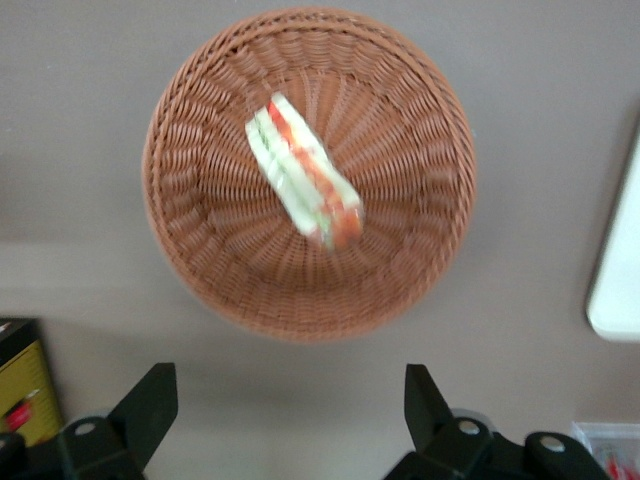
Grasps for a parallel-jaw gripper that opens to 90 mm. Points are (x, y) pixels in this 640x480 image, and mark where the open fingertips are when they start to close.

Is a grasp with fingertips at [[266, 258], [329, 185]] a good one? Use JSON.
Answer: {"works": false, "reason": "finger_hits_object"}

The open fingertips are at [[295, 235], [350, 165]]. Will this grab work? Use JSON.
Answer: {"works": true}

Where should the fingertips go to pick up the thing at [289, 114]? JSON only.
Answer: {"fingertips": [[272, 225], [363, 160]]}

